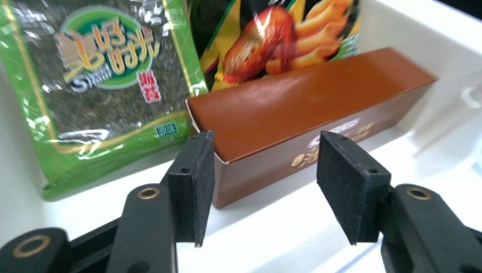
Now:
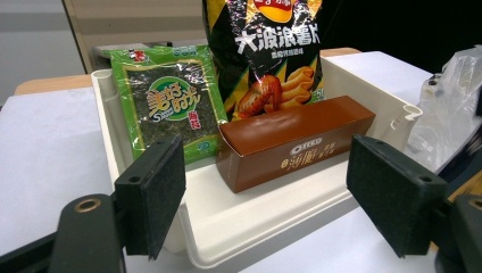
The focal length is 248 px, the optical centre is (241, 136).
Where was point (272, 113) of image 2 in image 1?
[278, 75]
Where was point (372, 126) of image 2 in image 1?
[426, 96]
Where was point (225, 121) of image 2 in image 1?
[202, 88]
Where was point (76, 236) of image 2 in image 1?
on the gripper
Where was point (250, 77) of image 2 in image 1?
[243, 12]
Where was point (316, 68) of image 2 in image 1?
[352, 0]
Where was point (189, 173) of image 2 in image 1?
[145, 173]
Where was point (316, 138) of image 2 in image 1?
[349, 120]
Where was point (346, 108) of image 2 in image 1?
[392, 68]
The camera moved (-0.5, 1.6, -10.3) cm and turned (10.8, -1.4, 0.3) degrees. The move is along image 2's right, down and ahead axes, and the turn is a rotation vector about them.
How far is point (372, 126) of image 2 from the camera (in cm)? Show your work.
Match in image 1: (426, 96)
Lens distortion: small
Corrected for the turn = (426, 96) rotated by (-10.8, 1.4, -0.3) degrees = (433, 142)
Parallax in x = 433 - 372 = 61 px
Pixels from centre = 433 - 241 = 192 px
Depth = (focal length * move right - pixels from centre * move ahead) / parallax = (248 * (-0.5) - 192 * (-10.3)) / 61 = (-124 - (-1977.6)) / 61 = 1853.6 / 61 = 30.4 cm
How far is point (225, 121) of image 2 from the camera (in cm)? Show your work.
Match in image 1: (202, 88)
Lens distortion: small
Corrected for the turn = (202, 88) rotated by (-10.8, 1.4, -0.3) degrees = (209, 136)
Parallax in x = 209 - 225 = -16 px
Pixels from centre = 209 - 241 = -32 px
Depth = (focal length * move right - pixels from centre * move ahead) / parallax = (248 * (-0.5) - (-32) * (-10.3)) / (-16) = (-124 - 329.6) / (-16) = -453.6 / (-16) = 28.4 cm
